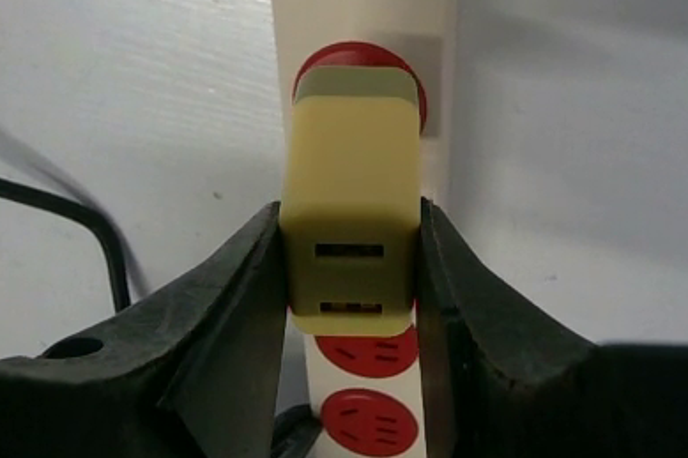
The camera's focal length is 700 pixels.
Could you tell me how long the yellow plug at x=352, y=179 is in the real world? about 5.7 cm
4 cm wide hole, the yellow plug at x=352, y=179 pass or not yes
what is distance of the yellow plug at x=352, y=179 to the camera about 13.3 cm
